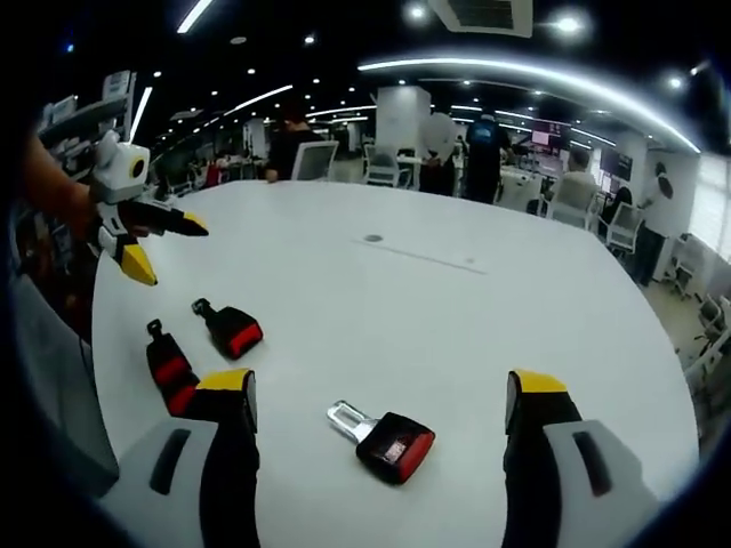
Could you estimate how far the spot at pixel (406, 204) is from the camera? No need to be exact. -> 85 centimetres.
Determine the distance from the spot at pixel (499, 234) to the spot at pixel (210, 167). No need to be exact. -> 492 centimetres.
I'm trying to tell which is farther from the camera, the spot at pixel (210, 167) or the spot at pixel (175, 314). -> The spot at pixel (210, 167).
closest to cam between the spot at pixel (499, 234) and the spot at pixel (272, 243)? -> The spot at pixel (272, 243).
